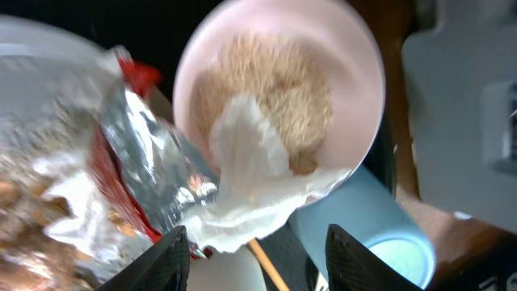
Would the bowl seen at 354,79 sit on the right once the photo is rotated through 180 degrees? No
Which side of centre would the bowl seen at 354,79 appear on in a copy of this photo wrongly mirrored left-to-right twice, left or right? Right
